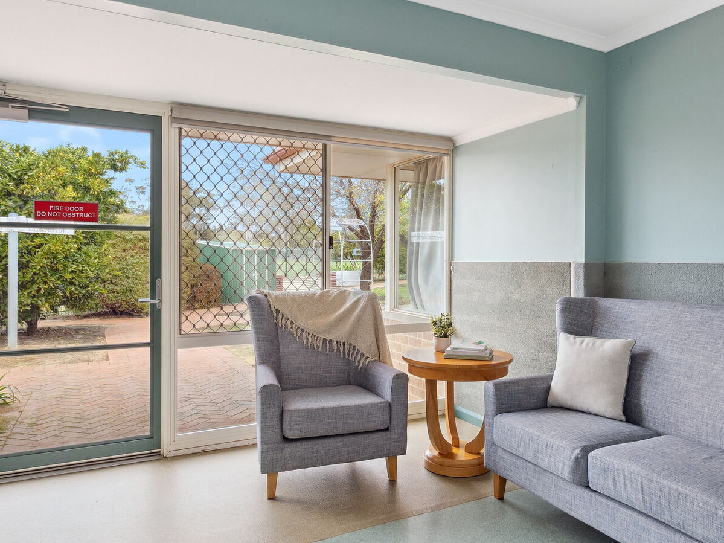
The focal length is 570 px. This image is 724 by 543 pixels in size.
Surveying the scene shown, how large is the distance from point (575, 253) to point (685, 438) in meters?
1.38

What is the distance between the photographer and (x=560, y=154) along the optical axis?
145 inches

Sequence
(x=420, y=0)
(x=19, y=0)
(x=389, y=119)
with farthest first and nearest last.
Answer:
(x=389, y=119)
(x=420, y=0)
(x=19, y=0)

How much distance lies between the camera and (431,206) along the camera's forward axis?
488 centimetres

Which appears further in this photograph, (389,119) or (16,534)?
(389,119)

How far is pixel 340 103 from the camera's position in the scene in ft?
12.5

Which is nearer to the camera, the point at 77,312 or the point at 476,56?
the point at 476,56

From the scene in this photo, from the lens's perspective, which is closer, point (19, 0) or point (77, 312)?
point (19, 0)

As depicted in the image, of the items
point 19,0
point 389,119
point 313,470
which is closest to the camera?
point 19,0

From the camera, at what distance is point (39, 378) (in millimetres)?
3660

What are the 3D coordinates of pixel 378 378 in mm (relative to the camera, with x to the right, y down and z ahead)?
(107, 626, 3336)

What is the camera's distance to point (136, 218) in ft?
12.6

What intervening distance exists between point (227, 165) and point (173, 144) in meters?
0.38

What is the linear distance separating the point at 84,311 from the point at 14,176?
89cm

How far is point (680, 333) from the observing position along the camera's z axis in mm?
2633

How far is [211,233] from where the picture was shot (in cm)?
403

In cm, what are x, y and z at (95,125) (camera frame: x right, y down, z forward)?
(-166, -92, 370)

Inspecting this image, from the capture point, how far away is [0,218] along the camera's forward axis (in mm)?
3523

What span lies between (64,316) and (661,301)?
3.55 metres

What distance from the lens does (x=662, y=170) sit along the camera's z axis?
310cm

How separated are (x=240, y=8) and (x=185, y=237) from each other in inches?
71.8

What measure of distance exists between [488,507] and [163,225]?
262 centimetres

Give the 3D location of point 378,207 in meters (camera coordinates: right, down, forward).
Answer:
(0.15, -0.54, 4.85)
